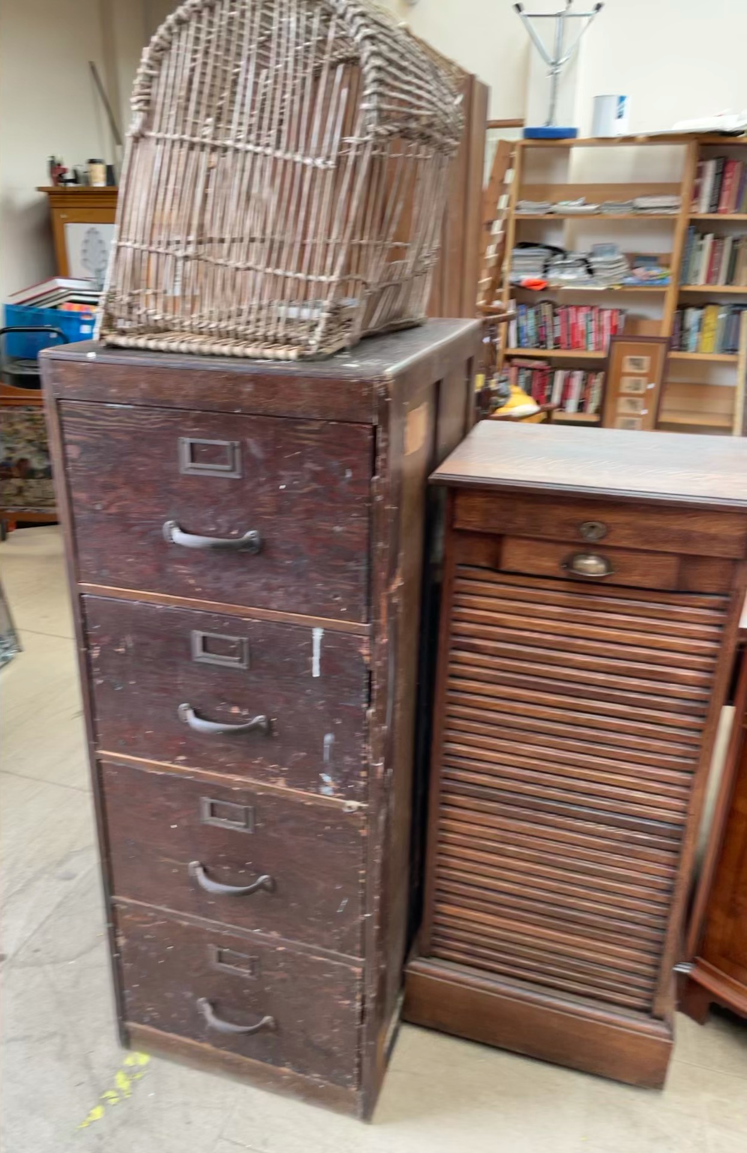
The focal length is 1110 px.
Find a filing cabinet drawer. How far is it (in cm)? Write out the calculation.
Location: (217, 501)
Edge pixels: (67, 473), (367, 535)
Size in pixels = sqrt((367 - 67)^2 + (535 - 473)^2) = 306 px
True size ≈ 41.0 cm
Depth = focal length * true size / size in pixels = 1110 * 41.0 / 306 = 148.7 cm
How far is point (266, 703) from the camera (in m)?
1.572
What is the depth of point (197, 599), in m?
1.542
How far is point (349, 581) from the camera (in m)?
1.463
